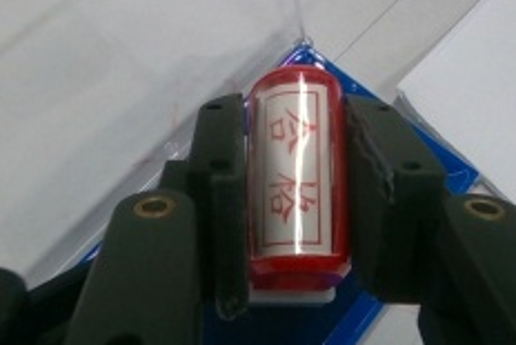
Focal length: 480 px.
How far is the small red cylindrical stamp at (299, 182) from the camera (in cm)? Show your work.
Real size ≈ 5.0 cm
Edges: (299, 65), (299, 290)
Apparent size = 290 - 65 = 225 px
Distance = focal length · real size / apparent size = 480 · 5.0 / 225 = 10.7 cm
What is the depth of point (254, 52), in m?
0.202
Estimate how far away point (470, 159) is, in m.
0.188
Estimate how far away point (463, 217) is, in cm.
7.7
